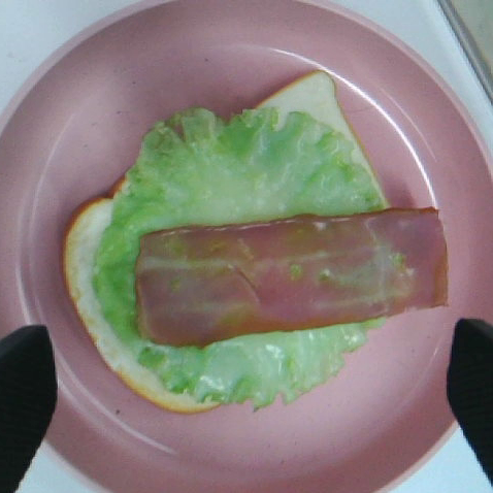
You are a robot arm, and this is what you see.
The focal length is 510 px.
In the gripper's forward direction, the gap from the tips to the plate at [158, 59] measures 0.109 metres.
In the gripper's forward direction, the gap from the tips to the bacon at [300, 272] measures 0.072 metres.
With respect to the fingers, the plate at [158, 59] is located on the left.
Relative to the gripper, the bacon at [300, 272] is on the right.
